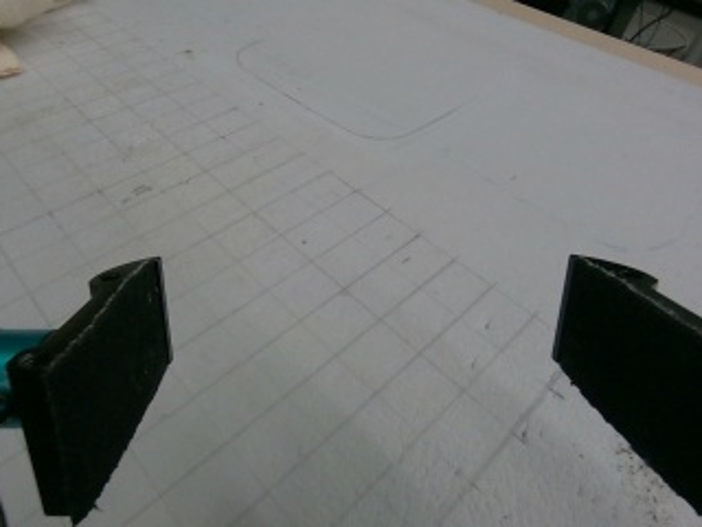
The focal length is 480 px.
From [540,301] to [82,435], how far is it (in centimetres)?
17.5

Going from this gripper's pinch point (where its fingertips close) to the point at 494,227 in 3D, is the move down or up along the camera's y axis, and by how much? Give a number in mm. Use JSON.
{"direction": "up", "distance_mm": 23}

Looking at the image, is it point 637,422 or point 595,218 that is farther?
point 595,218

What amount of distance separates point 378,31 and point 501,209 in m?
0.20

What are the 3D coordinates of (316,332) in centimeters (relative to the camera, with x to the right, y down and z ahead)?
(-1.3, 2.5, 17.6)

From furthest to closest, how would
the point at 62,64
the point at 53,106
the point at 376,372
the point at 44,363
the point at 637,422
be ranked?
the point at 62,64 → the point at 53,106 → the point at 376,372 → the point at 637,422 → the point at 44,363

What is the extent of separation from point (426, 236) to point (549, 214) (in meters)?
0.07

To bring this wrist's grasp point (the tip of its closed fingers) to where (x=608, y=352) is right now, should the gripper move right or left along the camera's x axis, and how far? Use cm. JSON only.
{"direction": "right", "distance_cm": 4.8}

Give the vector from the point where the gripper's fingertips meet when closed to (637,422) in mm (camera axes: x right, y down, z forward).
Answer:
(49, 20, -28)

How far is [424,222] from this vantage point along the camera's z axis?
222 mm

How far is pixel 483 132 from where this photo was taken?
0.28 m

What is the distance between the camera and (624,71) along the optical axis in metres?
0.35

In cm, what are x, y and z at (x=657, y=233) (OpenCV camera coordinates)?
(14.2, -1.4, 23.4)

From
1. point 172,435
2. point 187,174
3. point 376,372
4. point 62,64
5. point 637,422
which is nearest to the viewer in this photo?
point 637,422

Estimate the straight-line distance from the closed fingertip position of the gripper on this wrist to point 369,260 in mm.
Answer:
91

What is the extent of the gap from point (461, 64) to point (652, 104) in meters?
0.12

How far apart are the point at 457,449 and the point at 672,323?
0.09 meters

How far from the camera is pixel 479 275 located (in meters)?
0.20

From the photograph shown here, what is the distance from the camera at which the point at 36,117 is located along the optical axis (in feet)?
0.81

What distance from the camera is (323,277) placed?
0.636 ft

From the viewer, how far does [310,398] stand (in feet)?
0.52

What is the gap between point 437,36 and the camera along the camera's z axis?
364 mm

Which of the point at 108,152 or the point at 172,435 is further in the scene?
the point at 108,152

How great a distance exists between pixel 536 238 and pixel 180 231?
159 mm

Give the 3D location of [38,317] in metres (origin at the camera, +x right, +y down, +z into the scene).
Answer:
(-0.115, 0.020, 0.166)

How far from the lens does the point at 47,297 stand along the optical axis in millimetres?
173

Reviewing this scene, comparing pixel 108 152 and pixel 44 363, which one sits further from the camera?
pixel 108 152
